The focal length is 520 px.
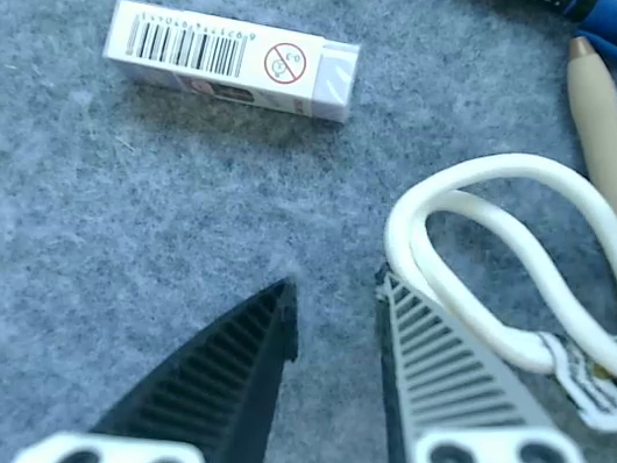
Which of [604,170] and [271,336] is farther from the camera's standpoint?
[604,170]

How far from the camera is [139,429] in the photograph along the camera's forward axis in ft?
0.274

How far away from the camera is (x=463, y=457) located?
0.255ft

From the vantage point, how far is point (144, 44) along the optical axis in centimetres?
12.3

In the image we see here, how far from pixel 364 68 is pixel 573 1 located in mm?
57

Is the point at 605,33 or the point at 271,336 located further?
the point at 605,33

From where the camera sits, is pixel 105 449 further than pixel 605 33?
No

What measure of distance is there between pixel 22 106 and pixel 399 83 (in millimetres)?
100

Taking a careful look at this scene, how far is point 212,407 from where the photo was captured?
0.300 ft

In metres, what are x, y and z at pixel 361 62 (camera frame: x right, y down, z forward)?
(0.014, -0.046, 0.141)

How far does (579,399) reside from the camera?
0.123 metres

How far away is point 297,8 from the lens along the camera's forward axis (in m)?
0.141

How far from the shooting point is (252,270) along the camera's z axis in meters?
0.138

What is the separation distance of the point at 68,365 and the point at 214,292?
41 mm

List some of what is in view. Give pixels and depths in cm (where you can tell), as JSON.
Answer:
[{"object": "small white block eraser", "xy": [232, 59], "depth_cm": 12.2}, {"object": "glossy white cord", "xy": [506, 227]}, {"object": "smooth beige stick", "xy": [614, 158], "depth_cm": 13.5}]

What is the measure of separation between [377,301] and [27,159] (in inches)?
3.85

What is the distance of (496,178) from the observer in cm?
13.2

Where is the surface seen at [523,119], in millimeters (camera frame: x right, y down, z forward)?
(58, -30, 140)
